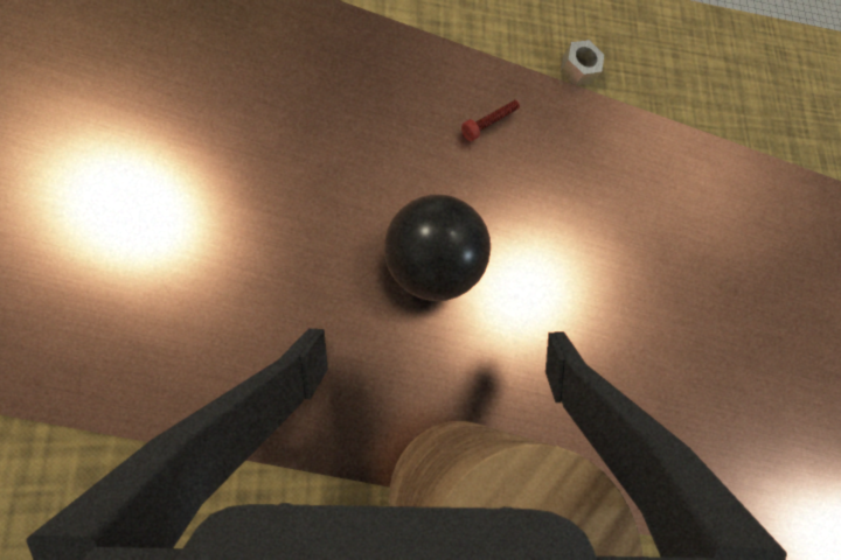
### Is the nut @ (586, 58) positioned to the left or right of the gripper in this frame?
right

### Would you say the cylinder @ (514, 481) is less than 16 centimeters from the gripper's fingertips? Reply YES or NO.
YES

### What is the distance that the fingertips are from the bolt @ (487, 120) in centimetres? Number only.
11.6

### Relative to the hand, does pixel (743, 483) fall on the left or right?
right

### To get the tool pointing straight at the ball @ (437, 247), which way do I go and by how much in centimetres? Number only. Count right and down as positive.
[+0.1, -3.9]

### Find the depth of the ball @ (437, 247). In centimetres, please. Number only.
16.2

